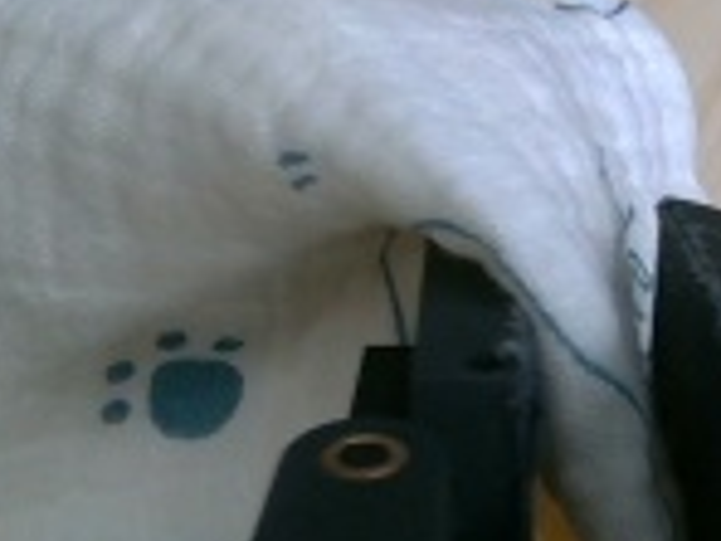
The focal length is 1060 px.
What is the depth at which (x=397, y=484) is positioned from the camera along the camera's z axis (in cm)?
6.8

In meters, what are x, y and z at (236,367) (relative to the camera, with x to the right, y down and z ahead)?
(-0.016, 0.013, 0.142)

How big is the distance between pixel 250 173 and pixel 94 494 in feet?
0.198

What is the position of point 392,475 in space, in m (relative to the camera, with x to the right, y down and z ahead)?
(0.002, 0.013, 0.070)

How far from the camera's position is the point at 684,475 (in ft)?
0.291

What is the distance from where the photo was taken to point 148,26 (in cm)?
11.2

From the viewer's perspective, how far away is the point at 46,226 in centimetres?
11.9

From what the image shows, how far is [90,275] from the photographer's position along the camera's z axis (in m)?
0.123

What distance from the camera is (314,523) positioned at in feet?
0.215

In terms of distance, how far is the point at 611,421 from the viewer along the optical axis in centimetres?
9.1

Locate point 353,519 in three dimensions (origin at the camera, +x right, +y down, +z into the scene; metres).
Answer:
(0.000, 0.015, 0.066)

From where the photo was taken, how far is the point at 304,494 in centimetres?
6.8

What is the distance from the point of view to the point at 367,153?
0.099 metres
